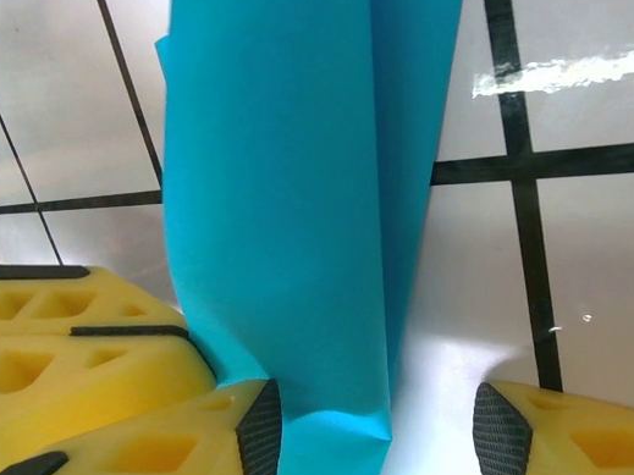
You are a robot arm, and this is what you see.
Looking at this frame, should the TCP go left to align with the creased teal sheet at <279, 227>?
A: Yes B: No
A
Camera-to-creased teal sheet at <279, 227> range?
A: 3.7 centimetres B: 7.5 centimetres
B
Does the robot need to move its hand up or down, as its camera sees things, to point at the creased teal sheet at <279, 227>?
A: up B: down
A
